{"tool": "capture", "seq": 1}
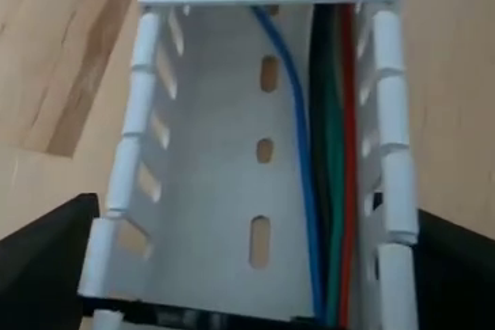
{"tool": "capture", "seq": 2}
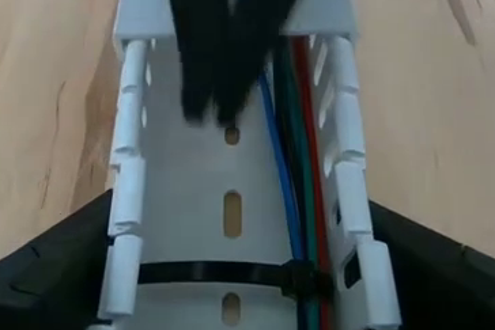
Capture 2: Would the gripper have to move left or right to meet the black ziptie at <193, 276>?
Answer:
left
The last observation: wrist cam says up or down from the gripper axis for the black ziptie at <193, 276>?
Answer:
down
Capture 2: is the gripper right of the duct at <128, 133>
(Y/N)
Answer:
Y
